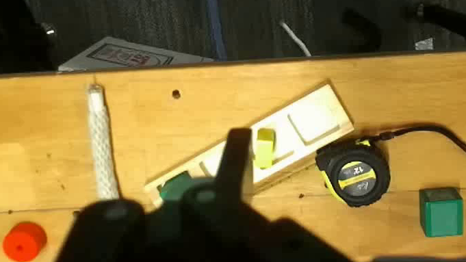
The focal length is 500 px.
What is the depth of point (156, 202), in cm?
51.9
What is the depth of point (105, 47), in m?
1.28
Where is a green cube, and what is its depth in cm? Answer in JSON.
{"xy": [440, 200], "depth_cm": 48.6}
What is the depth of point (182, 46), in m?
1.38
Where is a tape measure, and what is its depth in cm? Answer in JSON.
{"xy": [352, 161], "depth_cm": 46.7}
